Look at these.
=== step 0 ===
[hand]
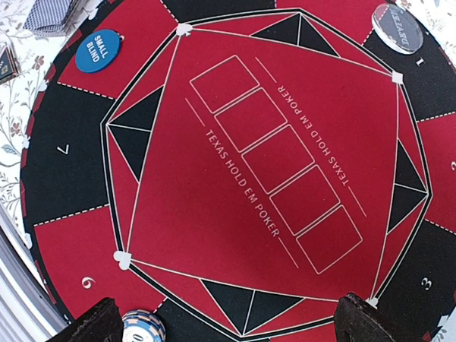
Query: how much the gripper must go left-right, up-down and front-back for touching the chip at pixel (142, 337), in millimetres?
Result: 66 to the left, 94 down, 39 forward
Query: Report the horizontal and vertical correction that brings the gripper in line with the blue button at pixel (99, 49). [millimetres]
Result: 119 to the left, 112 up
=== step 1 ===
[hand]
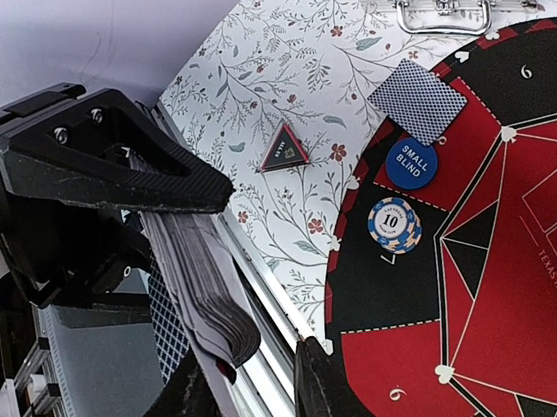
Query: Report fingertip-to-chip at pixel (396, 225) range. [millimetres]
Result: 200
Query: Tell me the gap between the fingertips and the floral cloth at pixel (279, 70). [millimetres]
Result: 382
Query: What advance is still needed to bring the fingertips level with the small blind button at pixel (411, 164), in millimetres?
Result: 195
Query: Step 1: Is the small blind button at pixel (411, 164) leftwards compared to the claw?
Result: no
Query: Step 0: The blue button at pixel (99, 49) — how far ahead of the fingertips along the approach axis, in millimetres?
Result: 174
